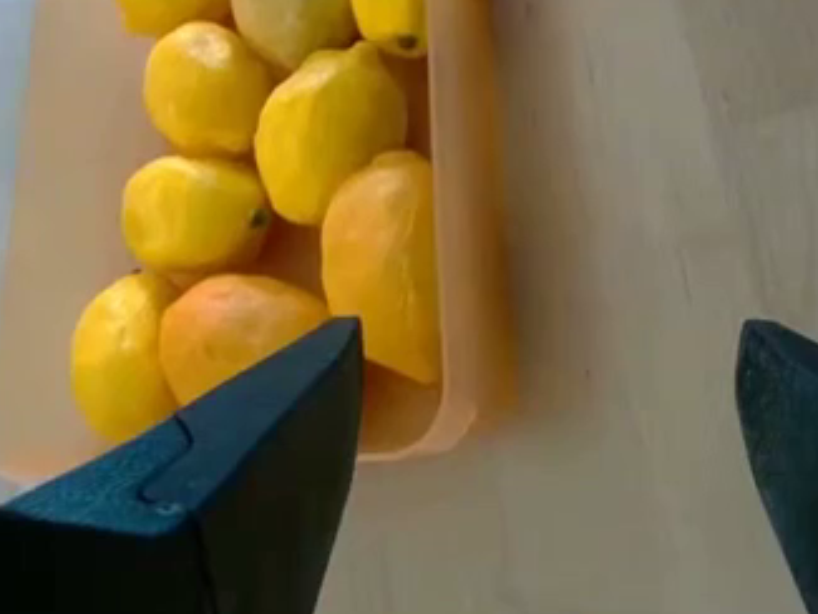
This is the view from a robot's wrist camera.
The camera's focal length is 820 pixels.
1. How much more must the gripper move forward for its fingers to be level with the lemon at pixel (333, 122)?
approx. 18.0 cm
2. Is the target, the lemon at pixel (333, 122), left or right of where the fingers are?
left
